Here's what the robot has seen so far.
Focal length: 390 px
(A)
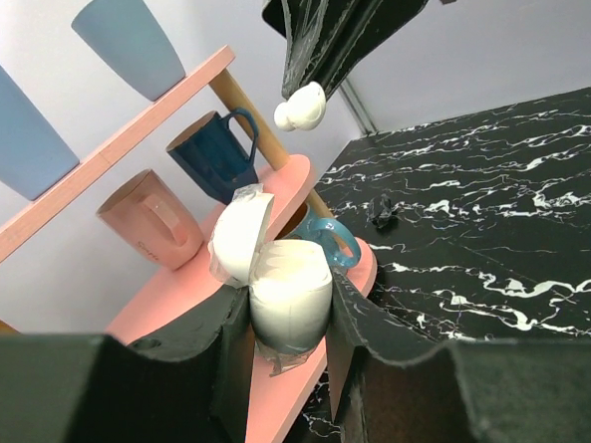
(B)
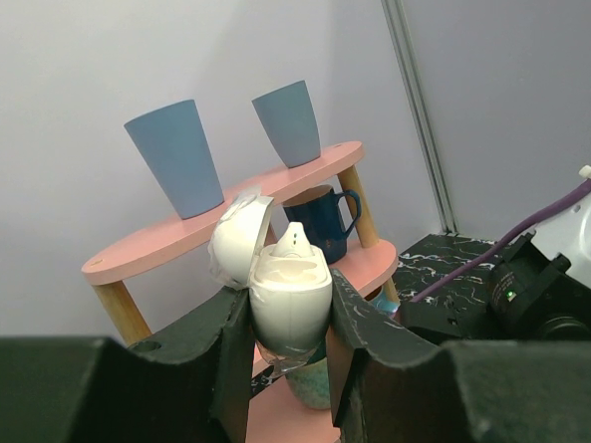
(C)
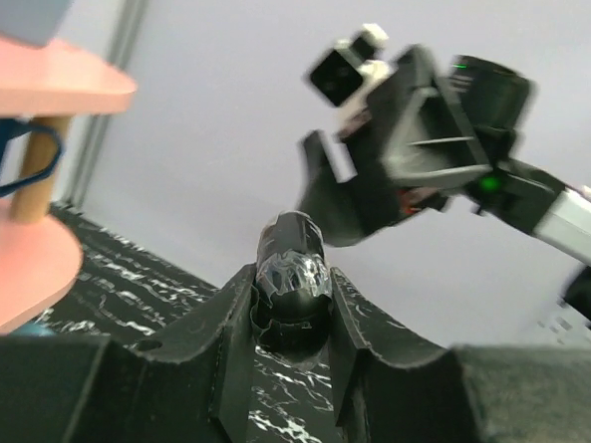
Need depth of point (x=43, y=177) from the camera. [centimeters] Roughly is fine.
Approximately 34 centimetres.
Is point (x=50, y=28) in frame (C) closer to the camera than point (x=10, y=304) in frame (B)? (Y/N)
Y.
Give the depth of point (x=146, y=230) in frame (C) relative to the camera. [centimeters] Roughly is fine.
Approximately 86 centimetres.
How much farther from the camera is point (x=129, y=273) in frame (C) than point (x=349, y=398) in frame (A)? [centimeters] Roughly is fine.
61 centimetres.
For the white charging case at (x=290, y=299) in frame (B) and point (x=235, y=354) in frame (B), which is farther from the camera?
The white charging case at (x=290, y=299) in frame (B).
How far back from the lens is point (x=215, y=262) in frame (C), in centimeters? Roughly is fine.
Approximately 85 centimetres.
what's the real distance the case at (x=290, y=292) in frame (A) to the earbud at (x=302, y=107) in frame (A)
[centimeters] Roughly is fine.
Approximately 8 centimetres.
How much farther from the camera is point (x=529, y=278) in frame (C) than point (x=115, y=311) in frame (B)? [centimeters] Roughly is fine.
36 centimetres.
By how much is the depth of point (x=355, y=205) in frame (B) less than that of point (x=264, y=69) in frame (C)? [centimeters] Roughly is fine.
15 centimetres.
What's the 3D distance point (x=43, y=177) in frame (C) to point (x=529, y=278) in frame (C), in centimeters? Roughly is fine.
Approximately 83 centimetres.
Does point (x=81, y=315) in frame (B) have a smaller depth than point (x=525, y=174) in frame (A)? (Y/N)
N.
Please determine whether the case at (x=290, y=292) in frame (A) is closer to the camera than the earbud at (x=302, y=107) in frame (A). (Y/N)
Y.
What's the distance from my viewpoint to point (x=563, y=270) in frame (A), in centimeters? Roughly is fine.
Approximately 40 centimetres.
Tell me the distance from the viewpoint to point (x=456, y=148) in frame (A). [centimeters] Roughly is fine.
Approximately 69 centimetres.
